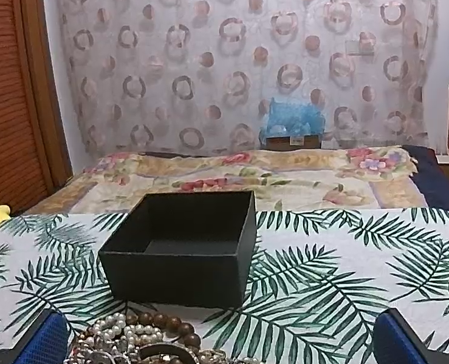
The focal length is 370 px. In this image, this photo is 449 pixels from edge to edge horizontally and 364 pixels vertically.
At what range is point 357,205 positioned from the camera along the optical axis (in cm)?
110.2

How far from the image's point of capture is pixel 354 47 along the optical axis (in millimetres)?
1973

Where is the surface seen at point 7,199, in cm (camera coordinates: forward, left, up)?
(120.5, 79.1, -5.3)

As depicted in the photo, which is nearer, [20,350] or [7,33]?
[20,350]

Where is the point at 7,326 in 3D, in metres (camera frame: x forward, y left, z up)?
(0.309, 0.217, -0.141)

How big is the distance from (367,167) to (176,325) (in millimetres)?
1257

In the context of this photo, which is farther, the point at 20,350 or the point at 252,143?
the point at 252,143

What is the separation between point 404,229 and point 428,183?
3.067 ft

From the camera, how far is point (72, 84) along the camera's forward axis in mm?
2321

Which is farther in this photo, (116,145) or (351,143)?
(116,145)

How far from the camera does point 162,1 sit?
2.048 metres

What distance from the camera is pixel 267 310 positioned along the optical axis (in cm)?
31.0

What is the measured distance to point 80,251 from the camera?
0.438 m

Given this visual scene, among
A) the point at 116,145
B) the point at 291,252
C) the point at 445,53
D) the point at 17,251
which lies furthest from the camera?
the point at 116,145

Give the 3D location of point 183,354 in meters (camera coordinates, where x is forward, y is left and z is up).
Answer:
(0.251, 0.030, -0.125)

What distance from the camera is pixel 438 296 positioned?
0.950 feet

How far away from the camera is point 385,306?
292 millimetres

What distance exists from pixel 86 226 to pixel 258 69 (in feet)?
5.982

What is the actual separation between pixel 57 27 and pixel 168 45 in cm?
80.3

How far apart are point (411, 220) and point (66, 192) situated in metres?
1.231

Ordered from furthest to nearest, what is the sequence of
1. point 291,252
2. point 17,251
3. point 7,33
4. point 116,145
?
point 116,145 → point 7,33 → point 17,251 → point 291,252

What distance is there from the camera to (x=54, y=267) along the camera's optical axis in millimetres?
406

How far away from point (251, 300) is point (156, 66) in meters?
2.087
